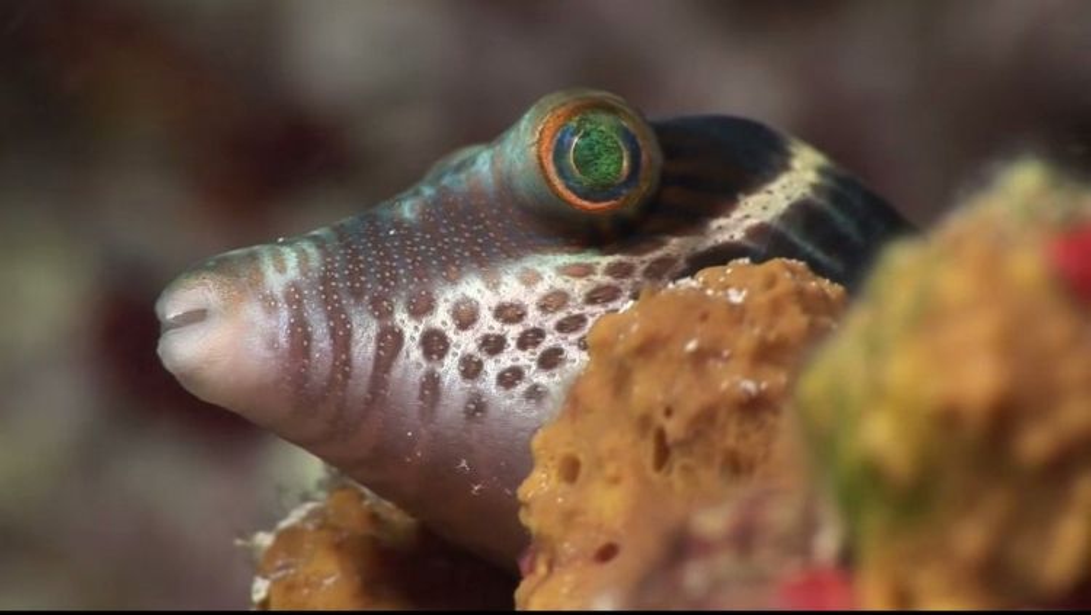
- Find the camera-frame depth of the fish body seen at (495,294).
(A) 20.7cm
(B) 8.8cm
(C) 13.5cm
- B
